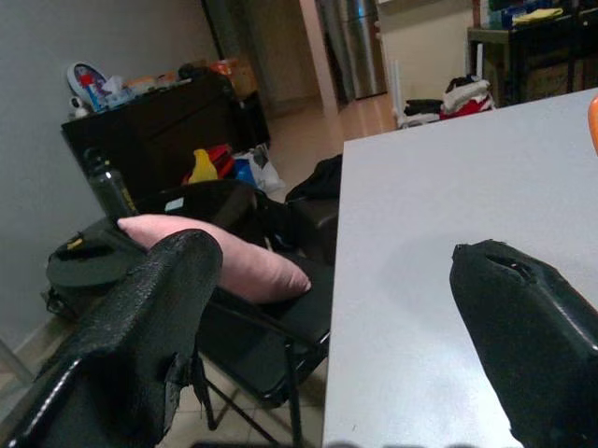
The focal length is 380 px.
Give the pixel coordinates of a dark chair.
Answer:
(272,346)

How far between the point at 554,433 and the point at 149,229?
0.713 meters

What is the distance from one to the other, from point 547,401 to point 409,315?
10.15 inches

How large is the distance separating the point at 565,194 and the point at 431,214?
5.55 inches

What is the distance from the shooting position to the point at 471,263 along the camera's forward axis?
0.093 m

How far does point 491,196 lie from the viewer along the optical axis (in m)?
0.450

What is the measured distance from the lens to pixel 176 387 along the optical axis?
0.074 m

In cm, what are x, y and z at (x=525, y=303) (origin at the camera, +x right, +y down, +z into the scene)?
(4.3, 1.5, 7.3)

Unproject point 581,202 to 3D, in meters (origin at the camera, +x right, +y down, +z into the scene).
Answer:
(0.288, -0.024, 0.394)

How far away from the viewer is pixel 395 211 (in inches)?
18.85

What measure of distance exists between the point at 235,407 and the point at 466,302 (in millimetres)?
1038

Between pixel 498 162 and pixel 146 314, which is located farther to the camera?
pixel 498 162

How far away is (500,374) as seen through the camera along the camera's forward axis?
0.080 meters

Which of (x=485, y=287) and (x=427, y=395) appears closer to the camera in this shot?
(x=485, y=287)

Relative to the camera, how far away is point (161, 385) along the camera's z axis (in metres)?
0.069

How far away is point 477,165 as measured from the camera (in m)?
0.531

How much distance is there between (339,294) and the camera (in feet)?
1.192

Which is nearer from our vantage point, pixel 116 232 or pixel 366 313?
pixel 366 313
